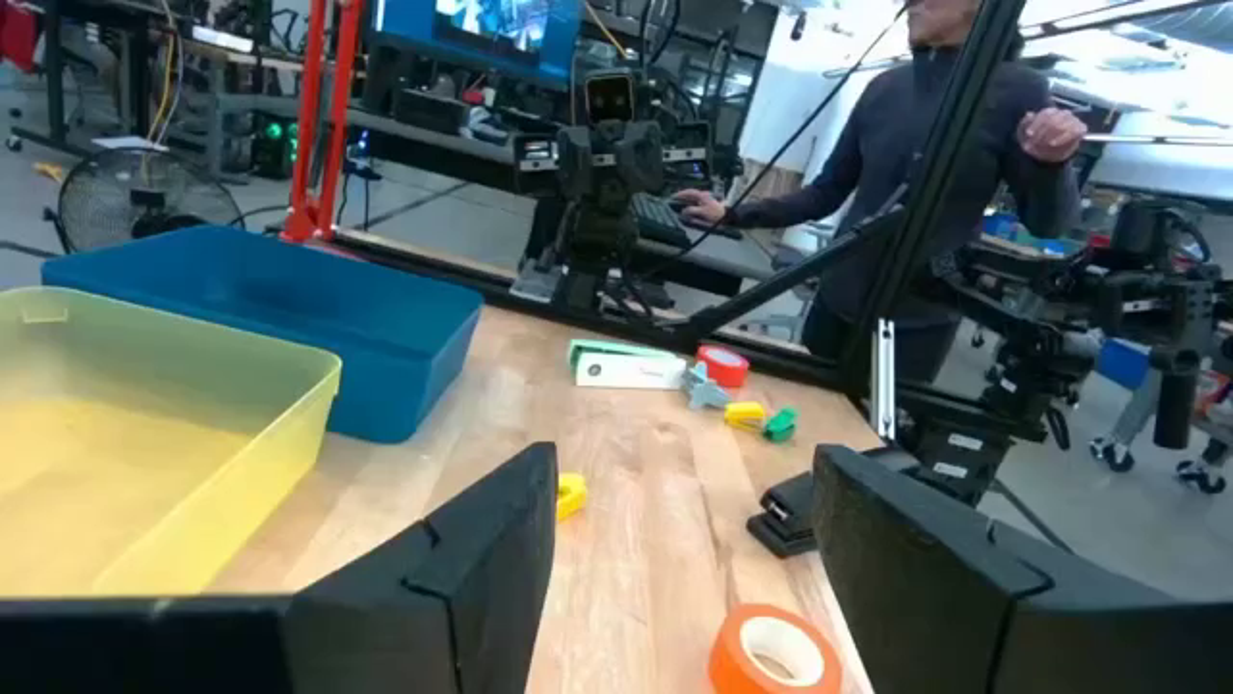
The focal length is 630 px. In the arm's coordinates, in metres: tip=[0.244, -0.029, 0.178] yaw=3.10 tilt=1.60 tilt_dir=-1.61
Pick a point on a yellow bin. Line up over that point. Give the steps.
Yellow bin: at (133, 434)
Going straight down, the gripper lands: below the picture
Offset right in the picture ≈ -0.263 m
Offset up in the picture ≈ 0.235 m
Picture right, in the arm's axes = (cos(yaw), sin(yaw)) = (cos(3.10), sin(3.10)) = (-0.999, 0.042)
Picture up, in the arm's axes = (-sin(yaw), cos(yaw)) = (-0.042, -0.999)
Move = offset right × picture right + offset up × picture up = -0.263 × (-0.999, 0.042) + 0.235 × (-0.042, -0.999) = (0.253, -0.246) m
Goal = tip + move = (0.244, -0.029) + (0.253, -0.246) = (0.497, -0.275) m
Length of the move = √(0.253² + (-0.246)²) = 0.353 m
Lined up to begin with (within 0.02 m)? 0.353 ≥ 0.02, so no
